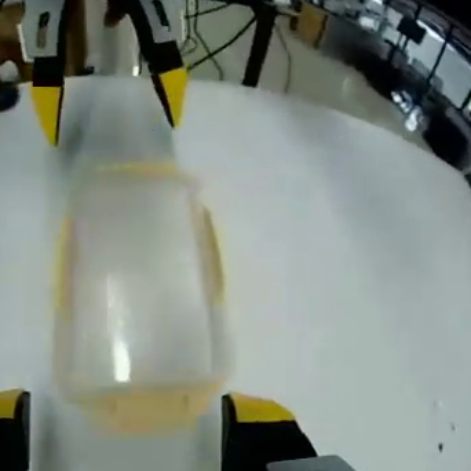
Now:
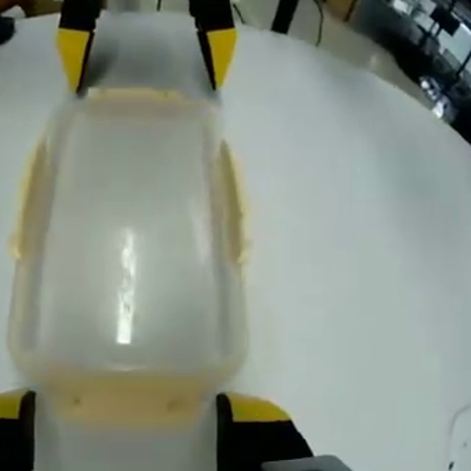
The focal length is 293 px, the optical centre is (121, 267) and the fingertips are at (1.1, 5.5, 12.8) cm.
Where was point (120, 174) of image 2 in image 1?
[123, 232]
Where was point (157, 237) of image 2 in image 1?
[156, 279]
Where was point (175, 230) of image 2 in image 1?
[170, 273]
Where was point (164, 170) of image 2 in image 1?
[158, 227]
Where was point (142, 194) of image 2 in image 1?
[142, 247]
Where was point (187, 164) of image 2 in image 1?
[177, 222]
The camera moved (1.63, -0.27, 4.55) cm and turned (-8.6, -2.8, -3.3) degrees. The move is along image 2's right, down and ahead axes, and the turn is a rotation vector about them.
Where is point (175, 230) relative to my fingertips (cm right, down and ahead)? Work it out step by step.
In image 1: (170, 273)
Lens distortion: too large to triangulate
Estimated depth: about 14.6 cm
Right of the camera = (x - centre x) * depth / focal length = (175 - 121) * 14.6 / 293 = 2.7 cm
Down from the camera = (y - centre y) * depth / focal length = (230 - 267) * 14.6 / 293 = -1.8 cm
From the fingertips = (right, down, depth) - fingertips = (2.7, -1.8, 14.6) - (1.1, 5.5, 12.8) = (1.6, -7.3, 1.8) cm
Between the fingers? no
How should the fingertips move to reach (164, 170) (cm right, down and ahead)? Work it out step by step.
In image 1: (158, 227)
Lens distortion: too large to triangulate
Estimated depth: about 15.9 cm
Right of the camera: about 2.5 cm
Down from the camera: about -5.5 cm
From the fingertips = (right, down, depth) - fingertips = (2.5, -5.5, 15.9) - (1.1, 5.5, 12.8) = (1.4, -11.0, 3.1) cm
Between the fingers? no
